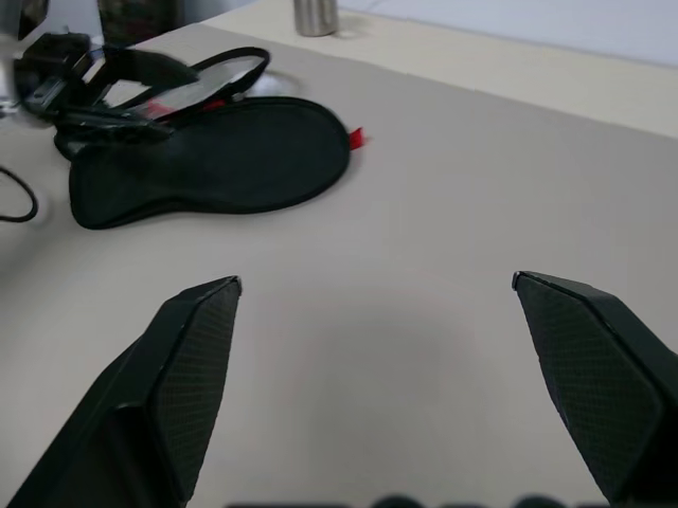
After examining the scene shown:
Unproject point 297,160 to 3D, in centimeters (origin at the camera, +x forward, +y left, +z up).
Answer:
(41.3, 3.6, 9.3)

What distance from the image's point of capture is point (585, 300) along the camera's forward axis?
0.252 feet

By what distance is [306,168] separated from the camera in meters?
0.404

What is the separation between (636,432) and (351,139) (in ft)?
1.333

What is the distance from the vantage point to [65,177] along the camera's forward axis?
43.2 cm

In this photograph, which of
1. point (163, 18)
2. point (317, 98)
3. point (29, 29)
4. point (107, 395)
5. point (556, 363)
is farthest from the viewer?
point (163, 18)

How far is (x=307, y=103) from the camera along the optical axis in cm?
47.2

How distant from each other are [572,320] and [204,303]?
0.071 metres

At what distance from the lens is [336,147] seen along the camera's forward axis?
0.424 meters

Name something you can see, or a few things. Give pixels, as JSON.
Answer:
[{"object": "case", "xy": [211, 159]}]

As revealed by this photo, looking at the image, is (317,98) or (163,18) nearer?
(317,98)

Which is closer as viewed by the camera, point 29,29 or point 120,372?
point 120,372

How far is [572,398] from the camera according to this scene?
0.079m

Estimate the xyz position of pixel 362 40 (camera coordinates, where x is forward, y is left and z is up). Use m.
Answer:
(0.659, -0.046, 0.340)

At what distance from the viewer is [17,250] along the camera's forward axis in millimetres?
367

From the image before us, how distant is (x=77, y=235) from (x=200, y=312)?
0.364 m

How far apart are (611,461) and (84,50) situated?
0.390 meters

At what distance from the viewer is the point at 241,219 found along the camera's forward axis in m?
0.371
